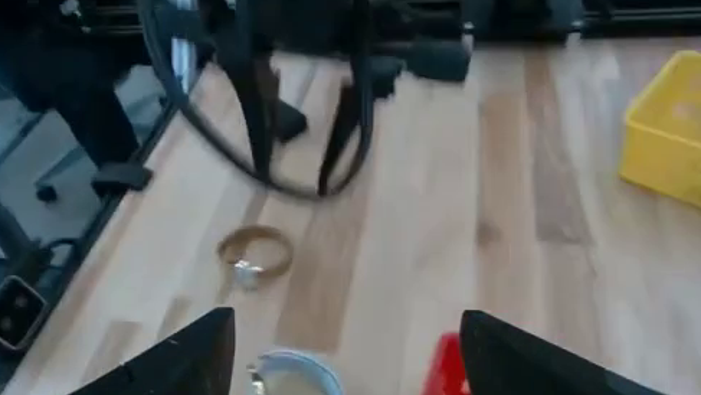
(1) wrist camera vertical offset from the tool axis to the yellow basket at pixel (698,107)
Solution: up: 3.2 centimeters
(2) How much more forward travel do the fingers need to be level with the yellow basket?
Solution: 30.6 centimeters
(3) Left or right: which way must the jaws travel to line up with the yellow basket?
Solution: right
